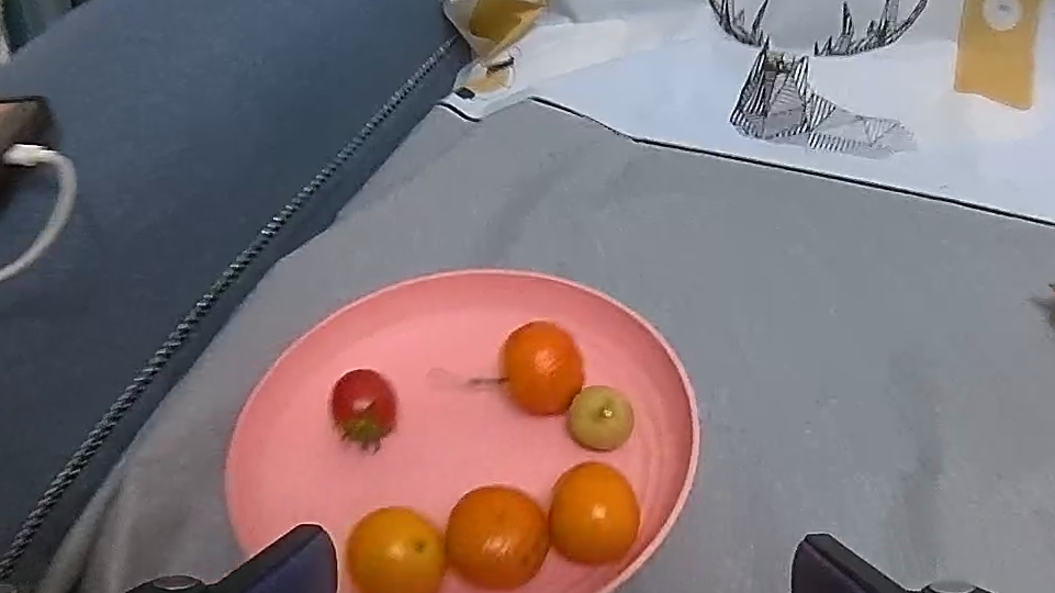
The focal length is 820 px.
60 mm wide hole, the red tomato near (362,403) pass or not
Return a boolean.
true

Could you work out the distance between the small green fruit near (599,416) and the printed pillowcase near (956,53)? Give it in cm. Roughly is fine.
Around 42 cm, point to point.

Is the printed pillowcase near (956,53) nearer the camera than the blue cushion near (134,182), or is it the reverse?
The blue cushion.

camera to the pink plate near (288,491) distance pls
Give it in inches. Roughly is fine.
It's 13 in away.

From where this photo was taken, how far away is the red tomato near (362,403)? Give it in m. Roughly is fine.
Maybe 0.35 m.

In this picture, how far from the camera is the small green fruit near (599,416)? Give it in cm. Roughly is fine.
Roughly 34 cm from the viewpoint.

